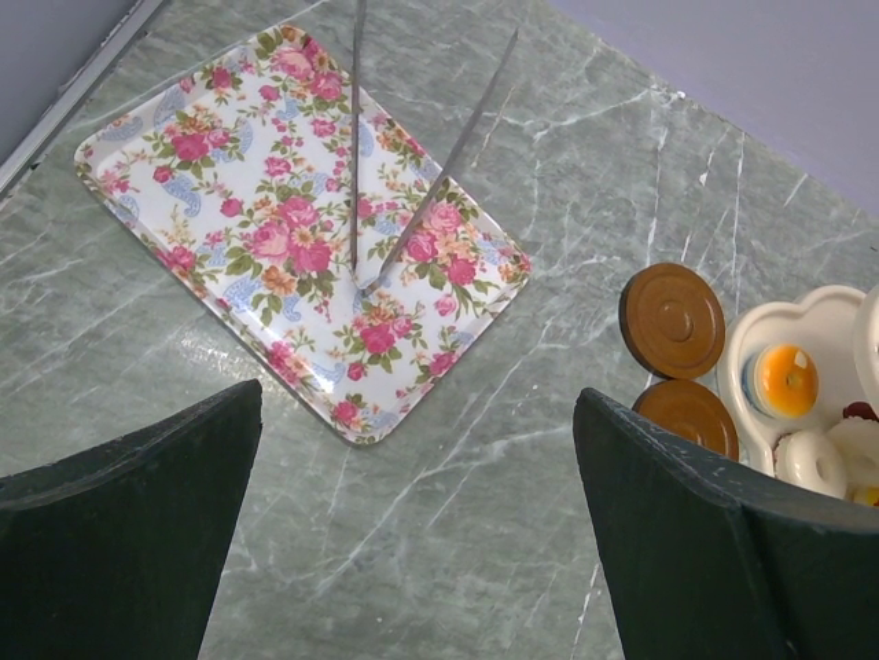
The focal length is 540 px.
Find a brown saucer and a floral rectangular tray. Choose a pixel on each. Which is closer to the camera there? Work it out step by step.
Brown saucer: at (679, 406), depth ≈ 47.2 cm
Floral rectangular tray: at (224, 172), depth ≈ 40.7 cm
Depths: 40.7 < 47.2
Answer: floral rectangular tray
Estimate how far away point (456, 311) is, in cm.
43.7
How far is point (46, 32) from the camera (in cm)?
38.6
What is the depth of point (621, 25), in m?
0.55
